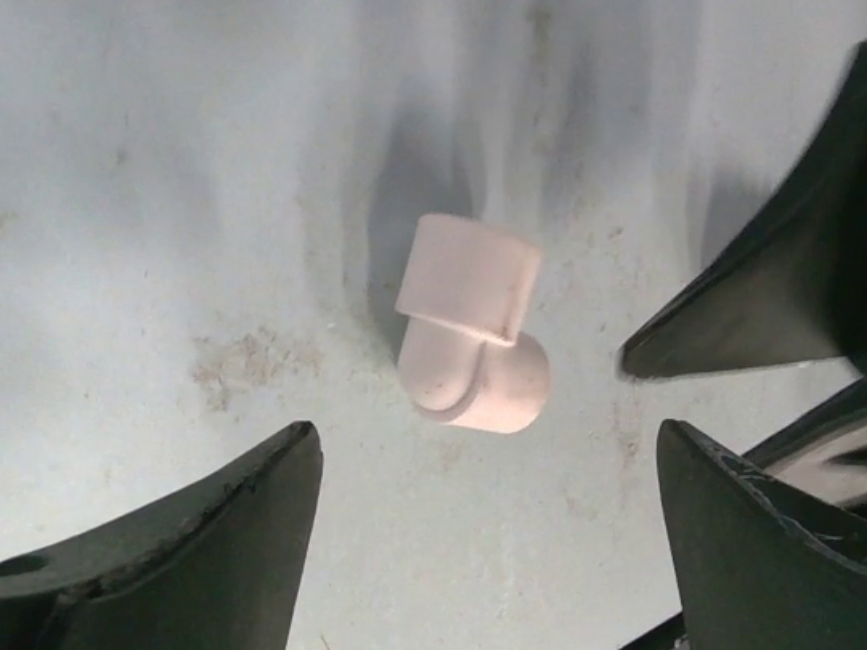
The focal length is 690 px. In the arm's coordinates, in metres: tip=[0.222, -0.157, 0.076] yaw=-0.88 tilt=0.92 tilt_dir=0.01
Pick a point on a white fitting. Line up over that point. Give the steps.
White fitting: at (472, 363)
Going straight down, the gripper lands at: (333, 373)
Error right in the image ~ 0.028 m
Error up in the image ~ 0.004 m
Image right, in the arm's axes = (cos(yaw), sin(yaw)) = (cos(-0.88), sin(-0.88)) = (0.637, -0.771)
Image up, in the arm's axes = (-sin(yaw), cos(yaw)) = (0.771, 0.637)
Move = error right * image right + error up * image up = 0.028 * (0.637, -0.771) + 0.004 * (0.771, 0.637) = (0.021, -0.019) m
New position = tip + move = (0.222, -0.157) + (0.021, -0.019) = (0.243, -0.176) m
Distance to move = sqrt(0.021**2 + (-0.019)**2) = 0.028 m
Lined up before moving (within 0.02 m)? 0.028 >= 0.02, so no
